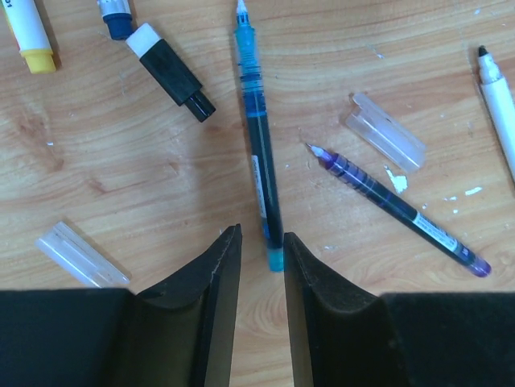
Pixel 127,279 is 0 cm above the table.
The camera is 15 cm above the table.
